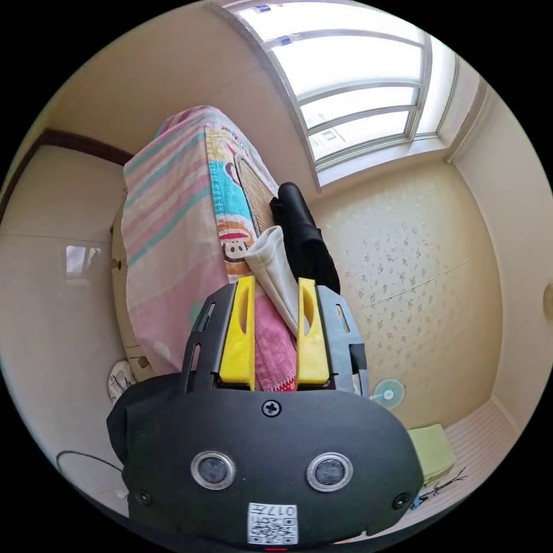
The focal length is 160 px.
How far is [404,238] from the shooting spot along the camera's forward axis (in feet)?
4.90

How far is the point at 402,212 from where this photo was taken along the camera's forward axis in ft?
4.86

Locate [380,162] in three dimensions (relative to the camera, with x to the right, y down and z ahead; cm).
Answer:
(106.1, -125.3, 123.1)

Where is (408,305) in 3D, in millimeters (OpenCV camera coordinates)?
(1467, 259, 1489)

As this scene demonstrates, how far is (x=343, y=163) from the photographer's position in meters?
1.40

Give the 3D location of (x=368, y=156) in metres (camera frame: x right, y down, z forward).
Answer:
(0.953, -1.341, 1.277)

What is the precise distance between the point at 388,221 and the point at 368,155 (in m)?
0.78

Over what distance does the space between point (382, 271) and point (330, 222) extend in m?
0.83

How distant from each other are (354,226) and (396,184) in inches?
32.36

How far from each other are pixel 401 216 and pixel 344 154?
3.140ft

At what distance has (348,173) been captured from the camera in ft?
4.59

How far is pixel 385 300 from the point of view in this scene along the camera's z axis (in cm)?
159.3

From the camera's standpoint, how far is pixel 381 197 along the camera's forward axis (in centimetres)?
158.1

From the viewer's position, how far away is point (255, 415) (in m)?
0.04

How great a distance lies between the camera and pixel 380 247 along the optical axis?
1.60 metres

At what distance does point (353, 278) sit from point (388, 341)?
2.868 feet

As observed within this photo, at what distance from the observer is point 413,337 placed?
1459 mm

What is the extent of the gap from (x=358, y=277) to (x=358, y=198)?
3.193 ft
